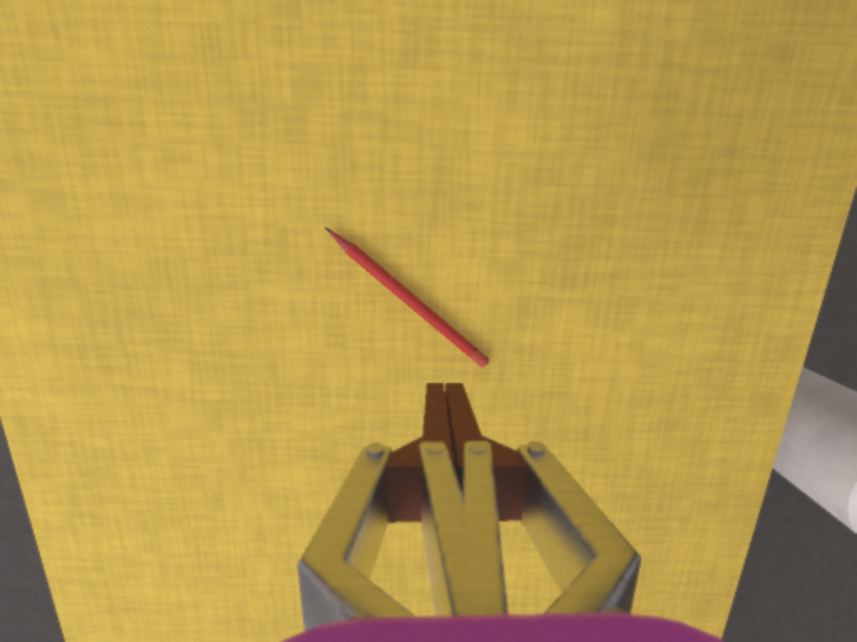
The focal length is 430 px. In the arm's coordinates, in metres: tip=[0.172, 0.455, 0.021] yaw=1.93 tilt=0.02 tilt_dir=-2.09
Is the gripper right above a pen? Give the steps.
Pen: at (410, 300)
Spot straight below the gripper: (434, 317)
Error right in the picture ≈ -0.014 m
Error up in the picture ≈ 0.011 m
Picture right, in the arm's axes = (cos(yaw), sin(yaw)) = (cos(1.93), sin(1.93)) = (-0.352, 0.936)
Picture up, in the arm's axes = (-sin(yaw), cos(yaw)) = (-0.936, -0.352)
Move = error right × picture right + error up × picture up = -0.014 × (-0.352, 0.936) + 0.011 × (-0.936, -0.352) = (-0.005, -0.017) m
Target = tip + move = (0.172, 0.455) + (-0.005, -0.017) = (0.167, 0.438) m
Distance to move = √((-0.005)² + (-0.017)²) = 0.018 m
Lined up (within 0.02 m)? 0.018 < 0.02, so yes
